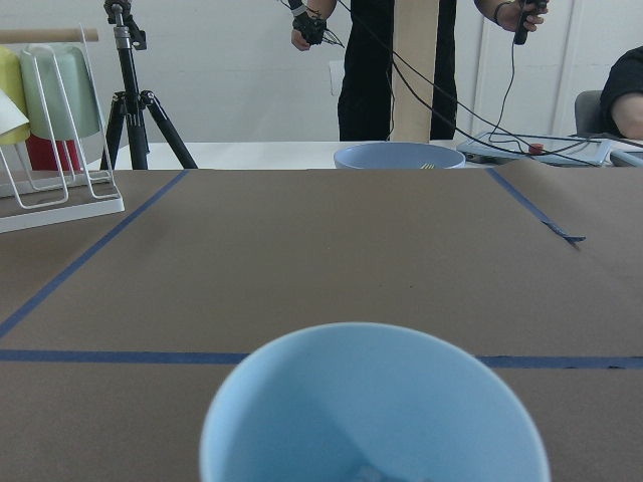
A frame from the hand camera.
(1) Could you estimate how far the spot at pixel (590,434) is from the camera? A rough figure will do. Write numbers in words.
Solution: two hundred eight millimetres
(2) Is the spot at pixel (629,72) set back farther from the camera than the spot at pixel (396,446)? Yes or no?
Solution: yes
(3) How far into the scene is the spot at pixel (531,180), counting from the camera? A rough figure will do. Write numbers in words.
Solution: five hundred fifty-six millimetres
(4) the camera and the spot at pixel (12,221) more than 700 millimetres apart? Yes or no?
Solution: no
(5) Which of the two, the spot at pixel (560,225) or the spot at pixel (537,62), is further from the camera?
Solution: the spot at pixel (537,62)
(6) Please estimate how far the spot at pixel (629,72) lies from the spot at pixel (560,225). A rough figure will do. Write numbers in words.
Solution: one thousand two hundred two millimetres
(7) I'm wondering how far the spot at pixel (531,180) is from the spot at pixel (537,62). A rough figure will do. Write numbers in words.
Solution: two thousand one hundred twenty-two millimetres
